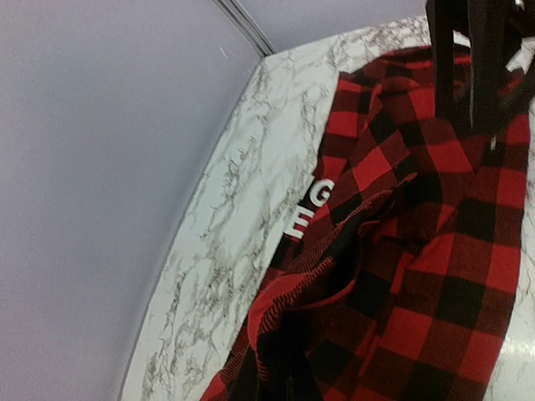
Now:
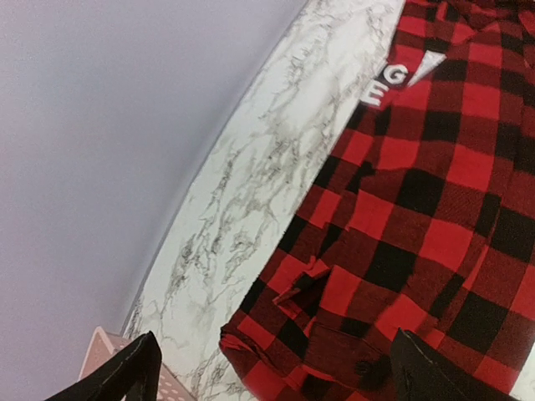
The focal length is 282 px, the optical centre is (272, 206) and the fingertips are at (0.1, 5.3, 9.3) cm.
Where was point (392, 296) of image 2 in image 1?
out of view
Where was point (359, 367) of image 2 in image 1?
out of view
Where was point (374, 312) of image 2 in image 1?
out of view
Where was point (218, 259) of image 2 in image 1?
[176, 380]
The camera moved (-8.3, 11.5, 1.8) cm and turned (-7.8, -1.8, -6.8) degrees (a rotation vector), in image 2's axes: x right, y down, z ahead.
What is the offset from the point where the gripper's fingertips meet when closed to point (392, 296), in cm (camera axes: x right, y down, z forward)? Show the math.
Same point in image 1: out of view, so can't triangulate
Estimated depth ≈ 20.1 cm
Right of the camera ≈ 9.4 cm
Down from the camera ≈ 7.1 cm
From the fingertips = (right, down, depth) - fingertips = (9.4, 7.1, 20.1) - (0.1, 5.3, 9.3) = (9.3, 1.8, 10.8) cm
Between the fingers? no
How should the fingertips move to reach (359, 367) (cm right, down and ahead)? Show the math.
Same point in image 1: out of view, so can't triangulate
Estimated depth ≈ 17.2 cm
Right of the camera ≈ 6.2 cm
Down from the camera ≈ 11.5 cm
From the fingertips = (right, down, depth) - fingertips = (6.2, 11.5, 17.2) - (0.1, 5.3, 9.3) = (6.1, 6.2, 7.9) cm
Between the fingers? no
